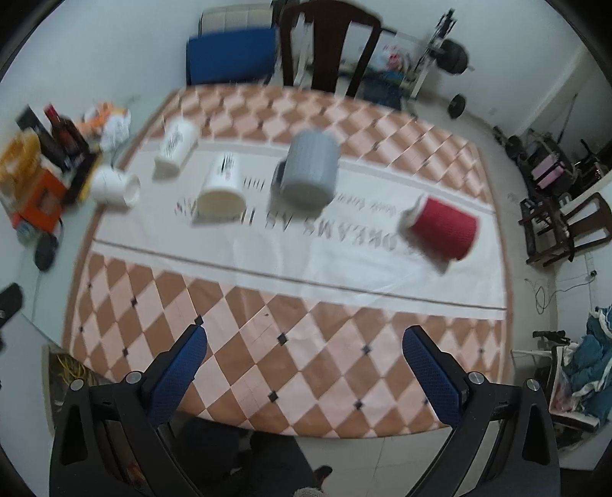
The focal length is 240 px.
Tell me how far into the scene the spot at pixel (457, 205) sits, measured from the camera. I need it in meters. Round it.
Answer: 0.42 m
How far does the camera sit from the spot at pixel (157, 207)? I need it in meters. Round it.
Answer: 0.36 m
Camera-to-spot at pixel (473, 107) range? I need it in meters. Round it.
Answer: 1.67 m
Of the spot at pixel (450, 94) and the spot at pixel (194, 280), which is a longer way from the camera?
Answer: the spot at pixel (450, 94)
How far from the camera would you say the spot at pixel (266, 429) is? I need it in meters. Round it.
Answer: 0.27 m
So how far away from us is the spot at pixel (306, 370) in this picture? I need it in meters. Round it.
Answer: 0.30 m
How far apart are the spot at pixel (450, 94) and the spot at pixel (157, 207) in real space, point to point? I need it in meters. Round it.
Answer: 2.77 m
